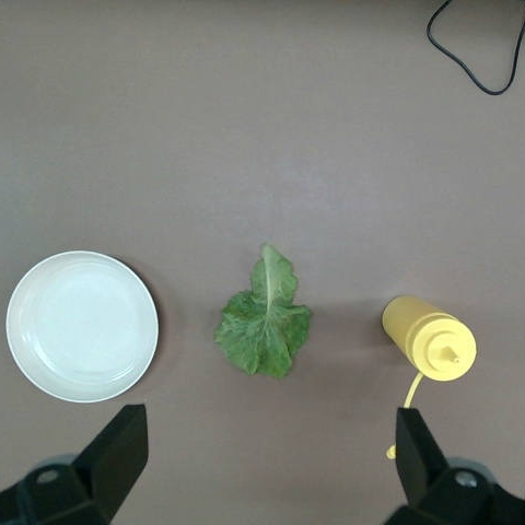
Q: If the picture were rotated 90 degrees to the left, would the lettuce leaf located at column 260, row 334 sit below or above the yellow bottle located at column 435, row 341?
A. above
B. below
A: B
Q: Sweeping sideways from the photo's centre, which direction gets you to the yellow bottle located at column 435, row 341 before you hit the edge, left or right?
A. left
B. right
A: B
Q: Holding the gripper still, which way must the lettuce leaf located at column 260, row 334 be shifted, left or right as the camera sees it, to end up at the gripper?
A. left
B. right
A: B
